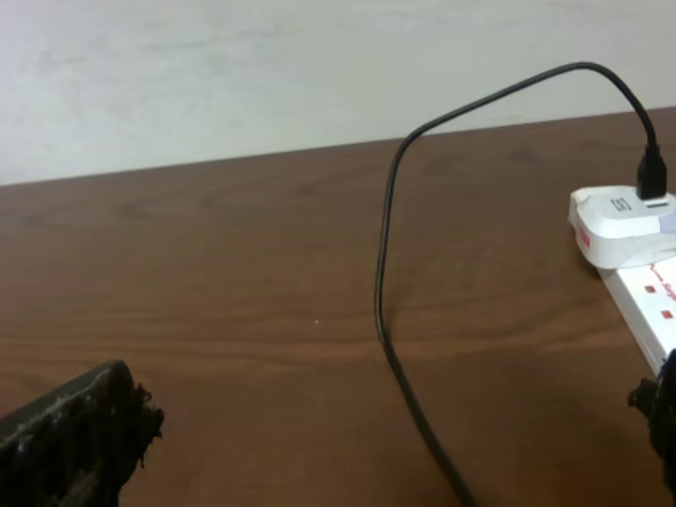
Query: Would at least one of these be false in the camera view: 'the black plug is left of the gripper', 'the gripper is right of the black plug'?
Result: Yes.
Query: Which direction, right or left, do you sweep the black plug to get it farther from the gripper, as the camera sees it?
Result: Right.
